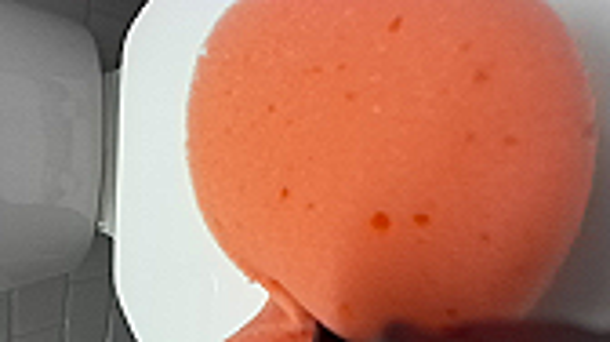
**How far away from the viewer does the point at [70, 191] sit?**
15 inches

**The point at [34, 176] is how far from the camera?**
14 inches

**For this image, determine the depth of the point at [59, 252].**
16 inches

